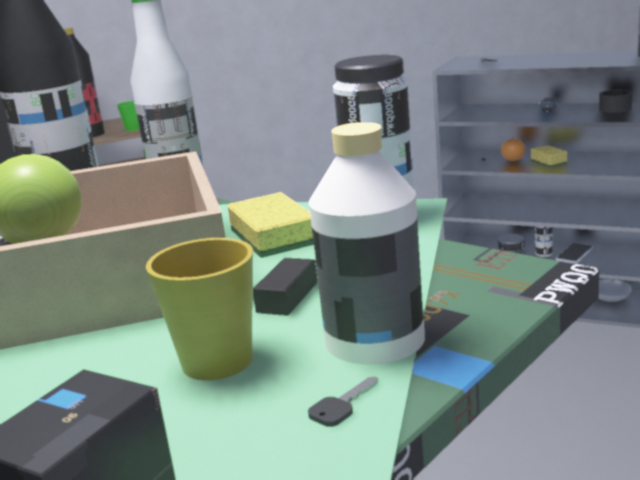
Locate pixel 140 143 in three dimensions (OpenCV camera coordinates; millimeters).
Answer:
(-654, -352, 2889)

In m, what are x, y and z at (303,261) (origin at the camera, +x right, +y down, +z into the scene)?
(-0.013, 0.017, 0.621)

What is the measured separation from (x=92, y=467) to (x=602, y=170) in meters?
2.23

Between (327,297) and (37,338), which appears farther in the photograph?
(37,338)

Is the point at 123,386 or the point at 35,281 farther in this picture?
the point at 35,281

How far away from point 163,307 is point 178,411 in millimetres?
65

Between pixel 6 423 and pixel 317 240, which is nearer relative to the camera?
pixel 6 423

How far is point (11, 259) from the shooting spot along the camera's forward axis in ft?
1.84

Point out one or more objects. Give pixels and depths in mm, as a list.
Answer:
- block (285, 286): 580 mm
- bottle (161, 88): 801 mm

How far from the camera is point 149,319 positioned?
1.971 ft

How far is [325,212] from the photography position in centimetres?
48.0

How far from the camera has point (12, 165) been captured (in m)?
0.60

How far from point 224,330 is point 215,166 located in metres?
2.56

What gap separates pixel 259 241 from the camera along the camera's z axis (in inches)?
27.14

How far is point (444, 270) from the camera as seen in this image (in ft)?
2.08

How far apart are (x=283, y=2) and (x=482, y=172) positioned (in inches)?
40.71

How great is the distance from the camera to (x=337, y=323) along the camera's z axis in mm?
506

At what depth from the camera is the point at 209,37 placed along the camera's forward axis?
2.86 metres
